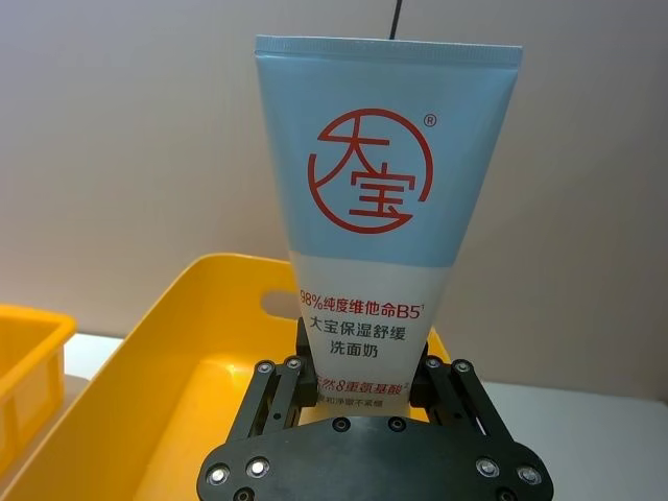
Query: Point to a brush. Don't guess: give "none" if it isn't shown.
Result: none
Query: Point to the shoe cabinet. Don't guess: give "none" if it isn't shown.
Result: none
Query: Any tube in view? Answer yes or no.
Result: yes
